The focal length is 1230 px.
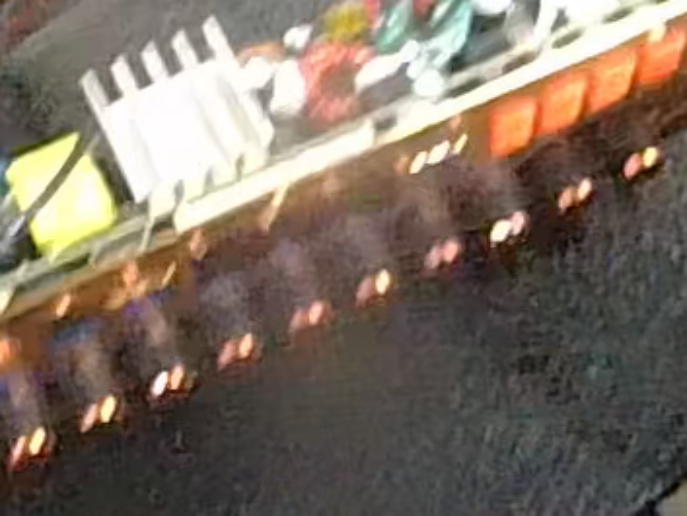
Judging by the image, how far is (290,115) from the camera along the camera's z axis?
0.334 metres

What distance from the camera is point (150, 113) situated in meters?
0.316

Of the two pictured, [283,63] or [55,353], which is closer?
[55,353]

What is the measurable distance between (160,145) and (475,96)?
8.0 centimetres

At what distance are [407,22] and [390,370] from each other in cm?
10.7

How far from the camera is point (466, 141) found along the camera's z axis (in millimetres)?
302

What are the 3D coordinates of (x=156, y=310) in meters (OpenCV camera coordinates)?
(-0.047, 0.013, 0.308)

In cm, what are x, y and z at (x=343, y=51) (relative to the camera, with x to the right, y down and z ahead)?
(0.0, -5.7, 34.2)

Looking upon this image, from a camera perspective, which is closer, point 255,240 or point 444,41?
point 255,240

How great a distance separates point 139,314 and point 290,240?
4.3 centimetres

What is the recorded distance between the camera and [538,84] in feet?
0.976

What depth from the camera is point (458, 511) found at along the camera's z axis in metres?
0.382

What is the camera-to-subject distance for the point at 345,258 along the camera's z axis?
318mm

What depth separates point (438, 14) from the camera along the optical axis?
1.159 feet

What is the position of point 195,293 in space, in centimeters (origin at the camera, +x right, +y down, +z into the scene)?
(-3.8, 0.9, 31.0)

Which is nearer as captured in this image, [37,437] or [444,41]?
[37,437]

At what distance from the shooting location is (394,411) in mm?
387

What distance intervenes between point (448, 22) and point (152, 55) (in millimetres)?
85

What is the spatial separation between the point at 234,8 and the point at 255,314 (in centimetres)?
10.0

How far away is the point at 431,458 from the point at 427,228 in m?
0.095

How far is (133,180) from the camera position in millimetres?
308
